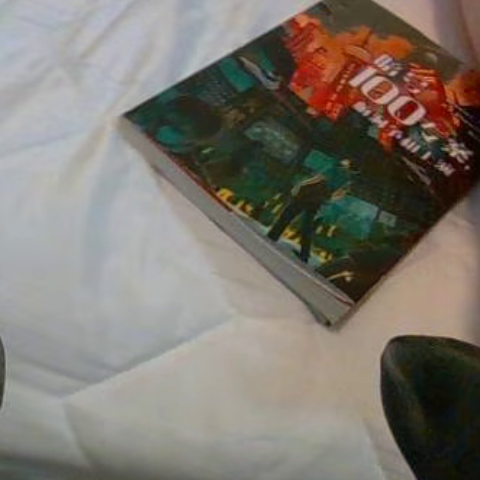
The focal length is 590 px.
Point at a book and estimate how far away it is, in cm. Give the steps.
Location: (316, 126)
Opposite edges: (239, 47), (428, 229)
Size in the image = sqrt((428 - 239)^2 + (229 - 47)^2) = 262 px
Real size ≈ 13.8 cm
Distance from the camera = focal length * real size / size in the image = 590 * 13.8 / 262 = 31.1 cm
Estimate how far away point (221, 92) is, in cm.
29.8
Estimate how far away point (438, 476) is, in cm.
8.7
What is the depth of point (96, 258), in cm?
25.8
